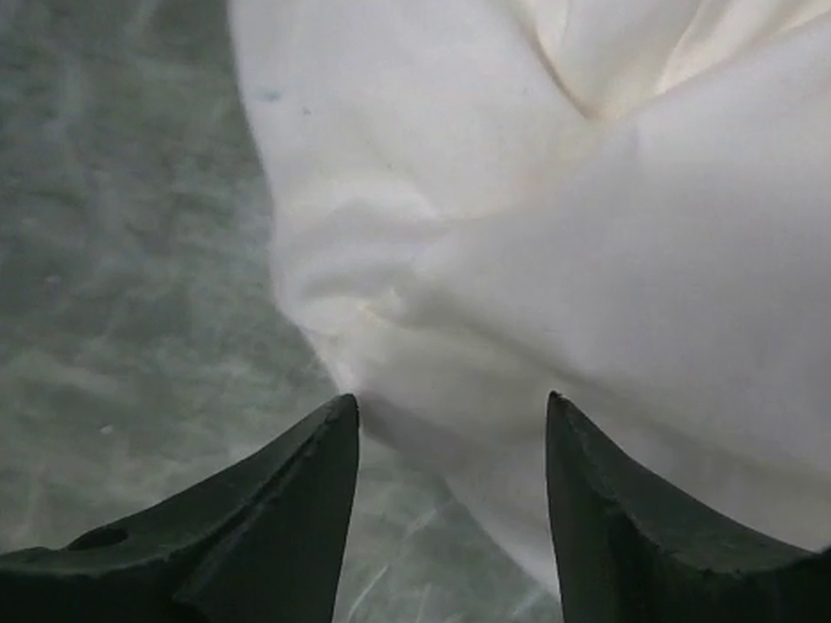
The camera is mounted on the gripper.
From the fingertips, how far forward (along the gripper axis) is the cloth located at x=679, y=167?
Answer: Roughly 2.6 cm.
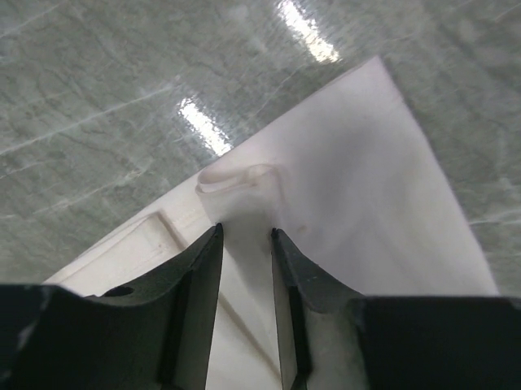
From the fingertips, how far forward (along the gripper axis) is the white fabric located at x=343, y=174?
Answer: Roughly 1.9 cm.
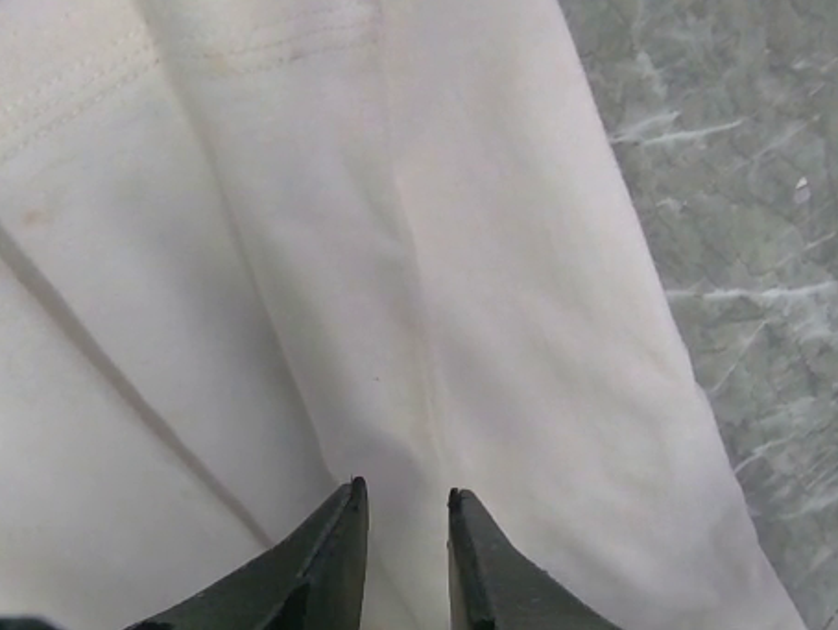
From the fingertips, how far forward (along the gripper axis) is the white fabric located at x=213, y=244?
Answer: Roughly 4.6 cm.
